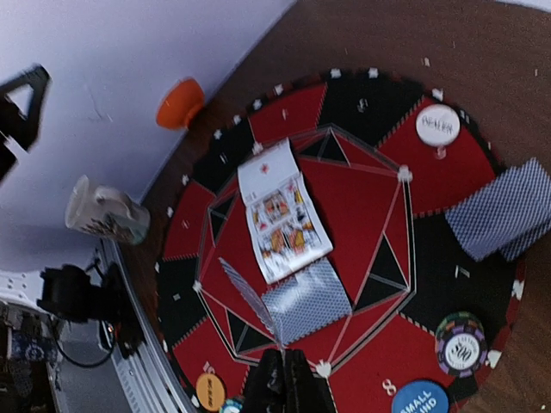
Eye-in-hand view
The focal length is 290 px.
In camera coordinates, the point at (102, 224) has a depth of 41.7 cm.
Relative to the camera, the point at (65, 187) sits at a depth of 49.8 cm.
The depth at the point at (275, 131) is 39.4 cm.
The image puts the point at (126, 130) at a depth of 52.3 cm.
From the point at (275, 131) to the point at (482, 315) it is 33.0 cm.
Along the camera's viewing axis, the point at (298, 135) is 36.6 cm out.
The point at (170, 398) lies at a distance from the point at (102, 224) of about 28.9 cm.
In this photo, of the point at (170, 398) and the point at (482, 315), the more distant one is the point at (170, 398).
